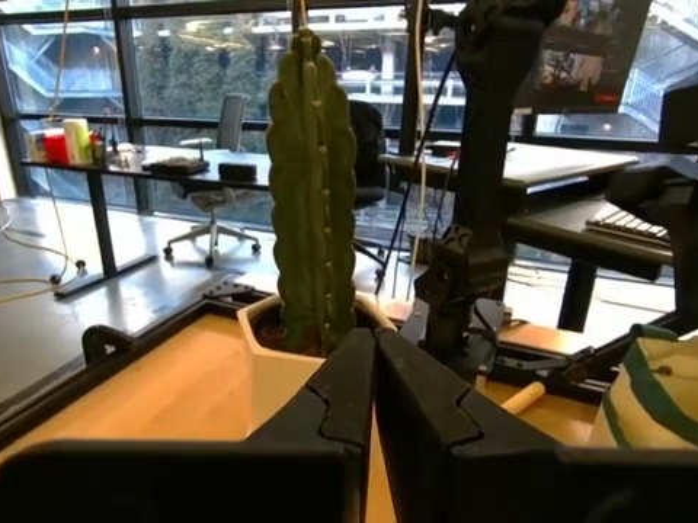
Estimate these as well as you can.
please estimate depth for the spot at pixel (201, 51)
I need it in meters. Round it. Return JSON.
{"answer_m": 3.4}
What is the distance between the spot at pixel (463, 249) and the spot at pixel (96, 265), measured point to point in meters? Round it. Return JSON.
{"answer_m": 3.3}
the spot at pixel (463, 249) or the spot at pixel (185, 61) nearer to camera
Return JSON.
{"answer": "spot at pixel (463, 249)"}
